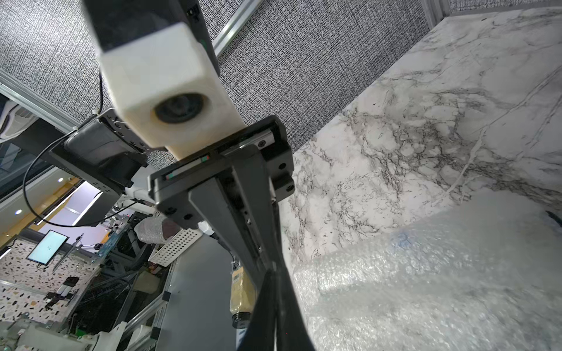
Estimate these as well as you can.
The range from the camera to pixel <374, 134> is 19.7 in.
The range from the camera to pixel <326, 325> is 12.8 in.
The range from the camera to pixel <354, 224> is 15.6 in.
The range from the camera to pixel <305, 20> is 23.6 in.
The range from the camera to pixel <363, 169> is 18.1 in.
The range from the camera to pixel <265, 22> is 23.5 in.
